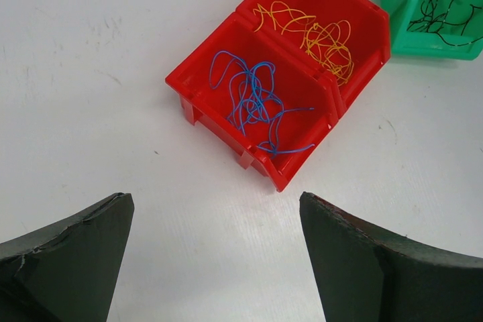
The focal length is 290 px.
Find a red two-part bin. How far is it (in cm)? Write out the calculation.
Position in the image: (278, 81)
Edge pixels: (227, 19), (343, 113)
Apparent size = √((343 − 227)² + (113 − 19)²) = 149 px
True size ≈ 18.0 cm
Distance = focal length × true size / apparent size = 290 × 18.0 / 149 = 35.0 cm
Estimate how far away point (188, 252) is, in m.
0.355
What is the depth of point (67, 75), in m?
0.401
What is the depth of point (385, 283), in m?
0.073
